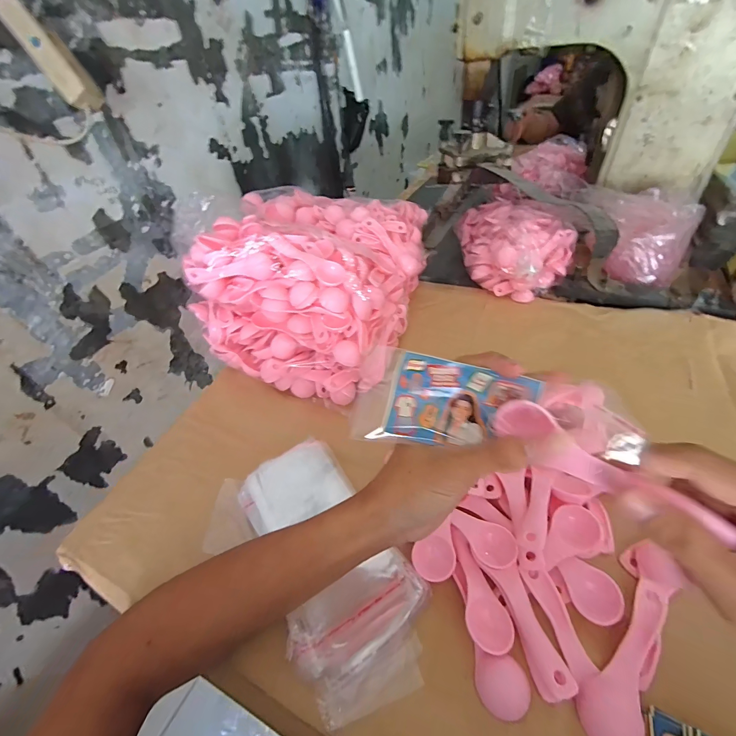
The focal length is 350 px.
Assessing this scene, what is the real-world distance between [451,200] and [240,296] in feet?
1.560

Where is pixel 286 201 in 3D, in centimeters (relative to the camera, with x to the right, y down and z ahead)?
(-13.8, -28.2, 59.3)

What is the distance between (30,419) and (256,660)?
2.583ft

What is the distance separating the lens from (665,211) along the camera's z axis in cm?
55.2

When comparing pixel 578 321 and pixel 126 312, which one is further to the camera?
pixel 126 312

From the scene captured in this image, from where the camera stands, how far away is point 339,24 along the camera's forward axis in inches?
49.80

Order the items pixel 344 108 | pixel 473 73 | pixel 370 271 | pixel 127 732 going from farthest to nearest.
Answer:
pixel 344 108 > pixel 473 73 > pixel 370 271 > pixel 127 732

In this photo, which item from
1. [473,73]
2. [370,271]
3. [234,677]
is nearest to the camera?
[234,677]

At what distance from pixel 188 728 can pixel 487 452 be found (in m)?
1.235

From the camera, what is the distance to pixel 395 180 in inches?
75.73

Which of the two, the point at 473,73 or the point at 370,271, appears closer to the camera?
the point at 370,271

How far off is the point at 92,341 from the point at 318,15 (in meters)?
1.292

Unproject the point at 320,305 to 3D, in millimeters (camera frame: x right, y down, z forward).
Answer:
(-56, -74, 415)

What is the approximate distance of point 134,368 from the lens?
2.999 feet

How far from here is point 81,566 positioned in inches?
13.90

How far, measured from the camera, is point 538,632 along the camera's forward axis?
0.259 meters

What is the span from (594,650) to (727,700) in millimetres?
174

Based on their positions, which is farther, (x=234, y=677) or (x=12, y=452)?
(x=12, y=452)

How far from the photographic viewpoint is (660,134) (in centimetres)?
62.1

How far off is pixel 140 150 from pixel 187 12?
369mm

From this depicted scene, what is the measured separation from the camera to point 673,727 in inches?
8.86

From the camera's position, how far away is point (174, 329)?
38.90 inches

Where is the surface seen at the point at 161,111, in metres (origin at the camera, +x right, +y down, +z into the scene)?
(-0.498, -0.619, 0.844)
